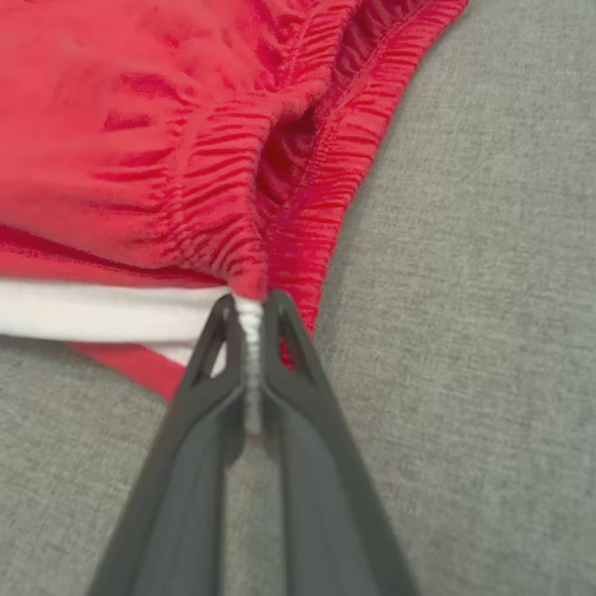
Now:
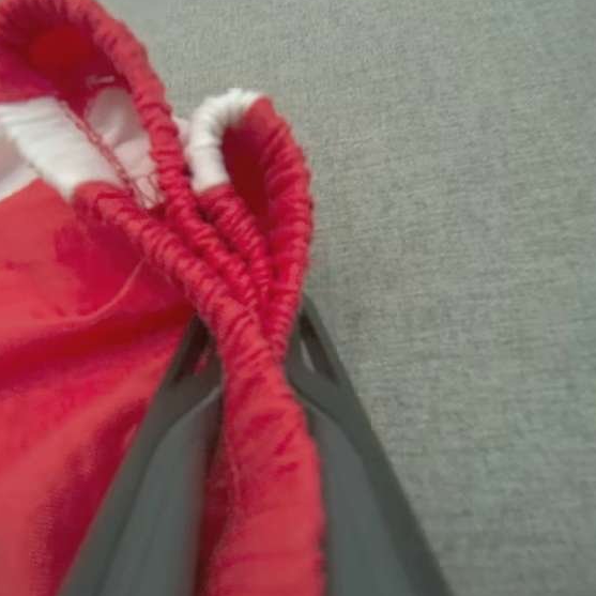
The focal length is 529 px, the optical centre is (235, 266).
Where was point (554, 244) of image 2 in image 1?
out of view
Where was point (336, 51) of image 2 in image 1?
[572, 156]
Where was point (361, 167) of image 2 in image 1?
[563, 343]
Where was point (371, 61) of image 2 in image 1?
out of view
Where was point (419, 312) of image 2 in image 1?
[584, 587]
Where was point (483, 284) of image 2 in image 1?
out of view
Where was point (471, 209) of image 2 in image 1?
out of view
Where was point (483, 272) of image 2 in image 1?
out of view
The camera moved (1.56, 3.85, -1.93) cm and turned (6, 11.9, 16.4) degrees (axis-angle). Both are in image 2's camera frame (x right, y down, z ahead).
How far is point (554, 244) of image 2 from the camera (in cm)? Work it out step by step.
Match in image 1: out of view, so can't triangulate
Estimated depth ≈ 11.7 cm
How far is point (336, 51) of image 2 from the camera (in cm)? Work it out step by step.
Match in image 1: (572, 156)
Lens distortion: small
Without the rotation = (572, 156) rotated by (-6, -11.9, -16.4) degrees = (399, 154)
Parallax in y = 154 - 51 = 103 px
Pixels from centre = 154 - 266 = -112 px
Depth = (focal length · move down - pixels from centre · move ahead) / parallax = (529 · 3.85 - (-112) · (-1.93)) / 103 = (2036.65 - 216.16) / 103 = 1820.49 / 103 = 17.7 cm
